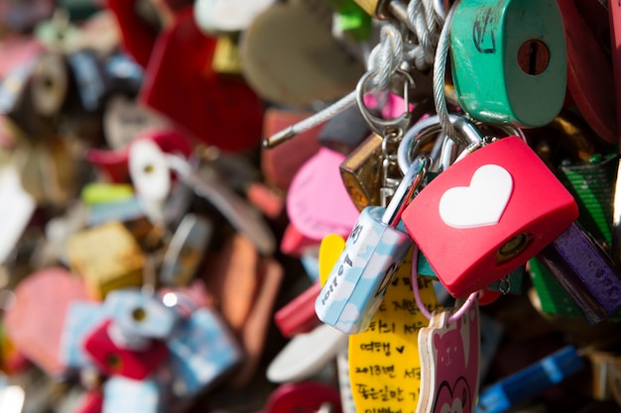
For my lab report, what is the width of the heart-shaped padlock @ (488, 214)? Use centimeters.
4.5
For my lab report, what is the width of the blurred blue lock @ (201, 353)? Use centimeters.
3.8
Which one's further back, the blurred blue lock @ (201, 353) or the heart-shaped padlock @ (488, 214)?
blurred blue lock
